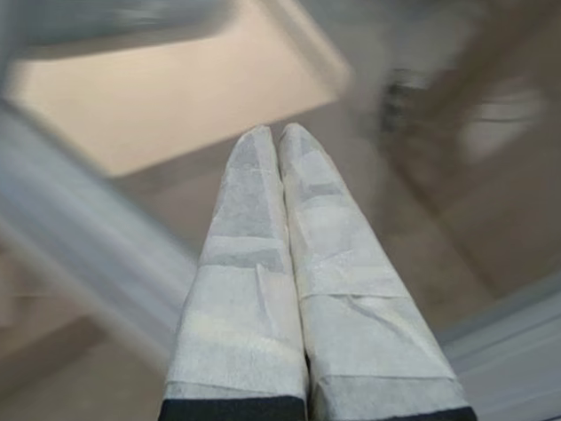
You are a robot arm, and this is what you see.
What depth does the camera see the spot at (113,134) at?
460 mm.
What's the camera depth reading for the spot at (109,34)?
509 mm.
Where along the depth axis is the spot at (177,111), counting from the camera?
511 mm.
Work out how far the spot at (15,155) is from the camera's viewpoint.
309 mm.
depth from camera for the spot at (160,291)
326 mm.
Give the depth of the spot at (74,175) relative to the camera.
324 mm.
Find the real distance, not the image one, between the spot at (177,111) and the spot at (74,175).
201 mm.
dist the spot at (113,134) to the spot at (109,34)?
112 mm.
